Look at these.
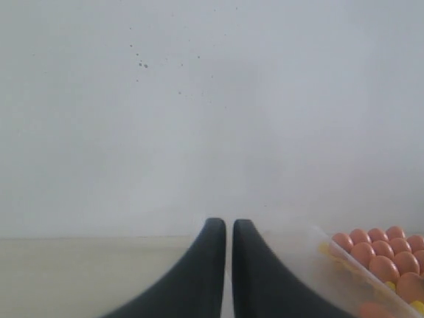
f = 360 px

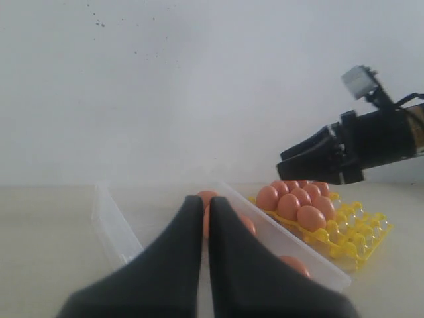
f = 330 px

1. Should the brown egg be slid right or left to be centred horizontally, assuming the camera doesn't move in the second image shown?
left
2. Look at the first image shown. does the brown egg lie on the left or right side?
right
